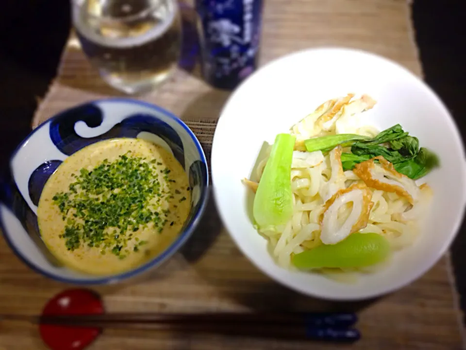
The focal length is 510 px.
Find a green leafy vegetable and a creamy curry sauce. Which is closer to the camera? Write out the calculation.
Green leafy vegetable: pixel (346, 253), depth ~ 33.7 cm
Creamy curry sauce: pixel (92, 226), depth ~ 38.3 cm
Comparison: 33.7 < 38.3
Answer: green leafy vegetable
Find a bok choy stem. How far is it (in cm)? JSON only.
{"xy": [275, 185], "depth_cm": 35.7}
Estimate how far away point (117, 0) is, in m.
0.48
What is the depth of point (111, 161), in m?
0.41
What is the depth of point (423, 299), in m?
0.38
